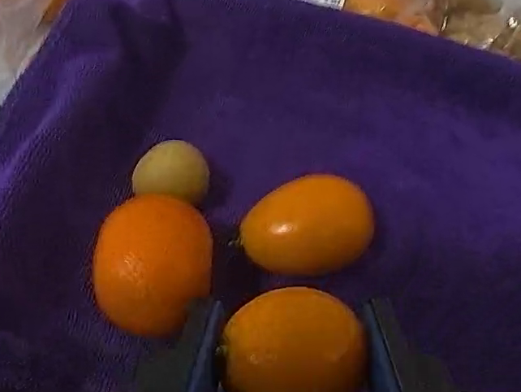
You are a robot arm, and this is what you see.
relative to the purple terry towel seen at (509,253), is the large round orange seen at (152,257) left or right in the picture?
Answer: Left.
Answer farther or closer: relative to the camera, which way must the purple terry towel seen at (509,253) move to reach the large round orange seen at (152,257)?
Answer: Closer.
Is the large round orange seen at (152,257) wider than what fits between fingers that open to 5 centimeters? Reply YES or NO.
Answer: NO.
